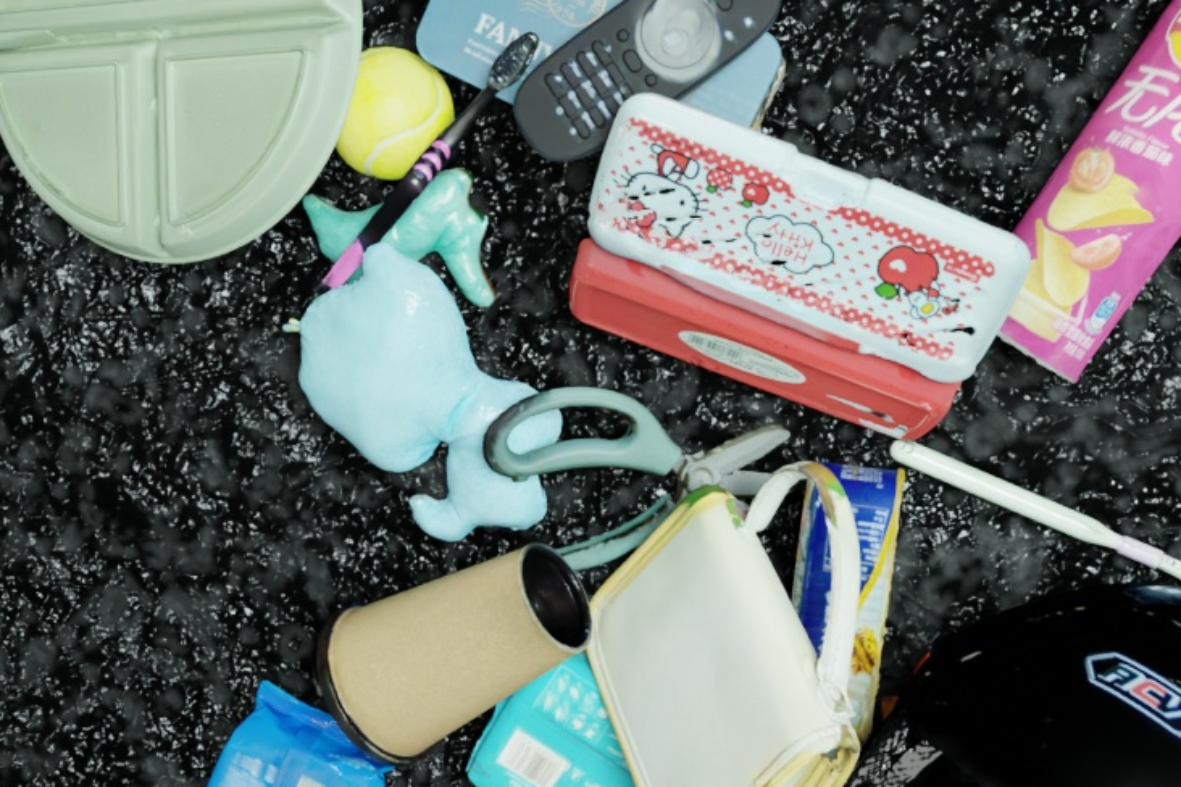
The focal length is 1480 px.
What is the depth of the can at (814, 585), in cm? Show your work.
Opposite edges: (895, 468), (860, 737)
Actual span ≈ 14.2 cm
Span in the image = √((895 - 860)² + (737 - 468)²) = 271 px
Distance from the camera = focal length · actual span / span in the image = 1480 · 14.2 / 271 = 77.5 cm
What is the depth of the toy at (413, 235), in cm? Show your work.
Opposite edges: (309, 222), (487, 222)
Actual span ≈ 9.4 cm
Span in the image = 487 - 309 = 178 px
Distance from the camera = focal length · actual span / span in the image = 1480 · 9.4 / 178 = 78.2 cm
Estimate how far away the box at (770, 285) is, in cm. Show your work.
Opposite edges: (590, 190), (991, 344)
Actual span ≈ 20.7 cm
Span in the image = √((991 - 590)² + (344 - 190)²) = 430 px
Distance from the camera = focal length · actual span / span in the image = 1480 · 20.7 / 430 = 71.2 cm
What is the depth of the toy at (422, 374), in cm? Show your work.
Opposite edges: (330, 290), (539, 521)
Actual span ≈ 16.5 cm
Span in the image = √((539 - 330)² + (521 - 290)²) = 312 px
Distance from the camera = focal length · actual span / span in the image = 1480 · 16.5 / 312 = 78.3 cm
